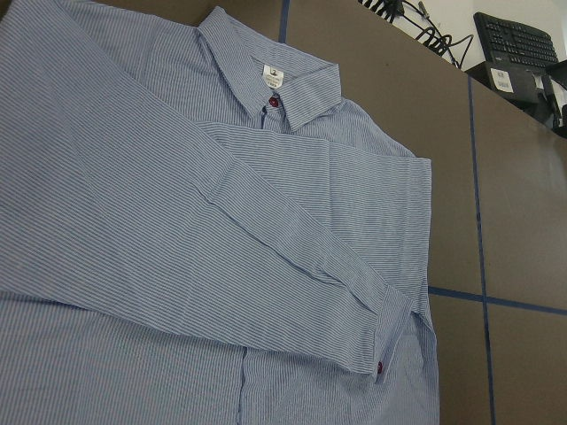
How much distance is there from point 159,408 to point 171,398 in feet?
0.039

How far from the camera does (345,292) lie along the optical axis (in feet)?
1.506

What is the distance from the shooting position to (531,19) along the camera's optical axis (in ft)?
4.172

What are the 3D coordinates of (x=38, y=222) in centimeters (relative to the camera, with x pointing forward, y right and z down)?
(30.4, -18.1, 0.6)

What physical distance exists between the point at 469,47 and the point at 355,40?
0.567 meters

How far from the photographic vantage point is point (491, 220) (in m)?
0.691

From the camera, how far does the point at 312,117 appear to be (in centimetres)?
48.9

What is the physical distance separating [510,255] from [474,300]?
0.149 meters

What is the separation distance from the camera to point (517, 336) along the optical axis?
2.191ft

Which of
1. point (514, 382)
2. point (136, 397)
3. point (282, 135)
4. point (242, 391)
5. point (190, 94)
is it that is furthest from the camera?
point (514, 382)

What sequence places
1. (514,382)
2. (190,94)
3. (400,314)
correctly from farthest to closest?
(514,382) → (400,314) → (190,94)

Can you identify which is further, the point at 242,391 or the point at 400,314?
the point at 400,314

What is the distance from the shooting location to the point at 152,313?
0.334 meters

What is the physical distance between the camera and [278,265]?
0.421 m

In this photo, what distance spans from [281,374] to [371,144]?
1.029 ft

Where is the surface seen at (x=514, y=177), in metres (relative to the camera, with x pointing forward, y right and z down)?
(0.771, 0.431, -0.070)

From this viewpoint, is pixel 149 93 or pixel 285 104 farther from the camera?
pixel 285 104

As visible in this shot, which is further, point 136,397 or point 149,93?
point 149,93

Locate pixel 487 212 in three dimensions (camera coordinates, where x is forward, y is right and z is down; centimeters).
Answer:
(69.1, 34.2, -0.5)

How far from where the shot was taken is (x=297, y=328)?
41.0cm

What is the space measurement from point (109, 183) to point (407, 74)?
0.484m

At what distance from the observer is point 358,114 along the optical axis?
21.47 inches

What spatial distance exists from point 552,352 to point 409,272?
40.4cm
